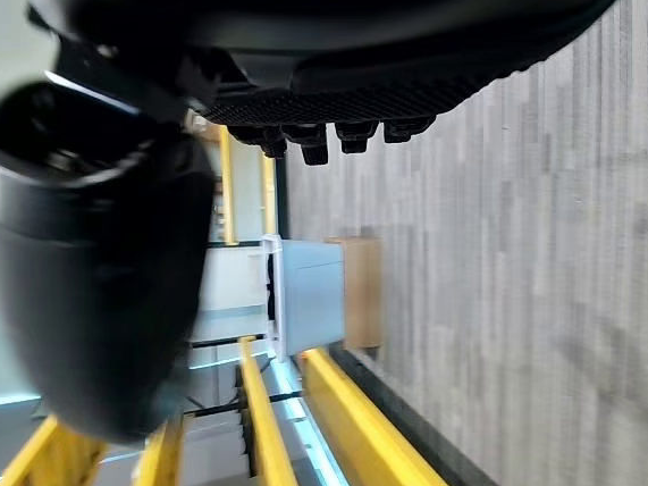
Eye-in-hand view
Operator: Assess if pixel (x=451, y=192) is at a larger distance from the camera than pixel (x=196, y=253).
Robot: Yes.
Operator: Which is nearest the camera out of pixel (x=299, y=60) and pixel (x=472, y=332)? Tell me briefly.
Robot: Of the two, pixel (x=299, y=60) and pixel (x=472, y=332), the one nearest the camera is pixel (x=299, y=60).
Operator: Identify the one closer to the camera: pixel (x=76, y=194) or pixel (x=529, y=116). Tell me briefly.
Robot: Comparing pixel (x=76, y=194) with pixel (x=529, y=116), the nearer to the camera is pixel (x=76, y=194).
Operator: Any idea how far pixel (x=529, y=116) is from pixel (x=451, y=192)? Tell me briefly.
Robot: The real-world distance between pixel (x=529, y=116) and pixel (x=451, y=192) is approximately 317 mm.
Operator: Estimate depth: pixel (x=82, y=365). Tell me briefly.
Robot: Pixel (x=82, y=365) has a depth from the camera of 98 mm.
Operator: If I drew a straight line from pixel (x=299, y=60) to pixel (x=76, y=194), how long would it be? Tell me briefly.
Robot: Pixel (x=299, y=60) and pixel (x=76, y=194) are 51 mm apart.
